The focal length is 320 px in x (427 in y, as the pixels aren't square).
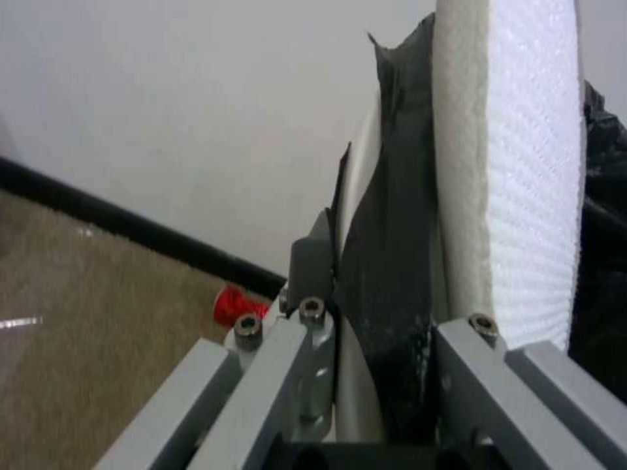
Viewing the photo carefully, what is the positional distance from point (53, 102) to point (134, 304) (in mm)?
259

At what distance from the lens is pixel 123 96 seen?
1.476 ft

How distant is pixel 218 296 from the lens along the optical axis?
1.920 feet

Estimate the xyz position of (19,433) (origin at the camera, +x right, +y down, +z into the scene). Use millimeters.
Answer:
(-382, 195, 418)

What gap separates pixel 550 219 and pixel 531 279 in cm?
2.2

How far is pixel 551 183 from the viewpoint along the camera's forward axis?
0.122 meters

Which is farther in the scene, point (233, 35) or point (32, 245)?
point (32, 245)

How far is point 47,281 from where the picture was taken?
510mm

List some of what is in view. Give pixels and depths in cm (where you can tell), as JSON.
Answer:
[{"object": "black skirting", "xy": [131, 228], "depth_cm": 58.8}, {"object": "bag", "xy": [392, 228]}, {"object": "crushed red can", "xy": [232, 304], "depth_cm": 58.7}, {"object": "slipper", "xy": [523, 163], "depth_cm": 10.7}]

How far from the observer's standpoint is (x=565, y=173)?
0.429 ft

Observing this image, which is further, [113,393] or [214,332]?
[214,332]

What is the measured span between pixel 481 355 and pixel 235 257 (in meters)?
0.594

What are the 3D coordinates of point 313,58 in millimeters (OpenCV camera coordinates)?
(0, -169, 412)

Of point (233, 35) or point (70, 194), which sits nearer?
point (233, 35)

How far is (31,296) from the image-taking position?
0.491m

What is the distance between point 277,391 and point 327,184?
0.469 metres

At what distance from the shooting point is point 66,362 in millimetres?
473

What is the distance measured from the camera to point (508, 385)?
0.218 feet
